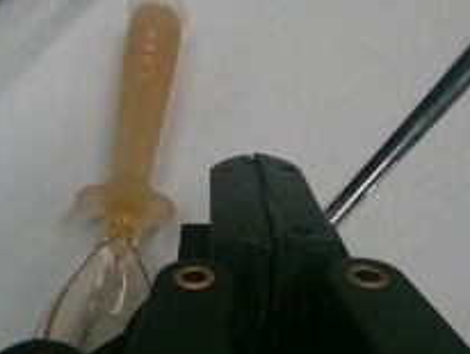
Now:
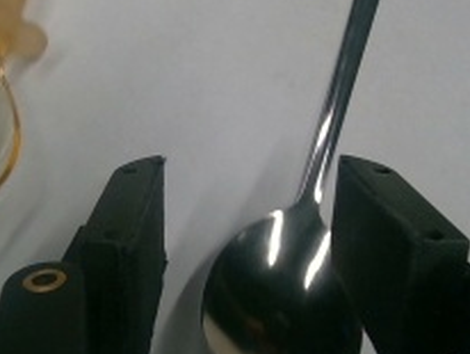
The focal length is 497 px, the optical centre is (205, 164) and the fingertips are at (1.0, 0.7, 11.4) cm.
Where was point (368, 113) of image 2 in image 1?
out of view
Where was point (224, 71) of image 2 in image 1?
[344, 231]
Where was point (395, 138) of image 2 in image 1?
out of view
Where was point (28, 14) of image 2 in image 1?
[154, 181]
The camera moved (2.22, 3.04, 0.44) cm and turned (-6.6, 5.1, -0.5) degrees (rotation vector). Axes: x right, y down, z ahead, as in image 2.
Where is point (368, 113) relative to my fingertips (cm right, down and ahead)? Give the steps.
Same point in image 1: out of view, so can't triangulate
Depth by eye ≈ 14.9 cm
Right of the camera = (x - centre x) · depth / focal length = (368 - 205) · 14.9 / 497 = 4.9 cm
Down from the camera = (y - centre y) · depth / focal length = (113 - 164) · 14.9 / 497 = -1.5 cm
From the fingertips = (right, down, depth) - fingertips = (4.9, -1.5, 14.9) - (1.0, 0.7, 11.4) = (3.9, -2.2, 3.5) cm
Between the fingers? no
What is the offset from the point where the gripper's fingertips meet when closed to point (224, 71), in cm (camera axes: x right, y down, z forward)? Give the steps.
Same point in image 1: (344, 231)
Lens distortion: small
With the camera's turn undone = (344, 231) rotated by (6.6, -5.1, 0.5) degrees = (296, 174)
Disparity in y = 174 - 71 = 103 px
Pixels from centre = 174 - 164 = 10 px
Depth = (focal length · move down - pixels from centre · move ahead) / disparity = (497 · 3.04 - 10 · 0.44) / 103 = (1510.88 - 4.4) / 103 = 1506.48 / 103 = 14.6 cm
Right of the camera = (x - centre x) · depth / focal length = (224 - 205) · 14.6 / 497 = 0.6 cm
Down from the camera = (y - centre y) · depth / focal length = (71 - 164) · 14.6 / 497 = -2.7 cm
From the fingertips = (right, down, depth) - fingertips = (0.6, -2.7, 14.6) - (1.0, 0.7, 11.4) = (-0.4, -3.4, 3.2) cm
Between the fingers? no
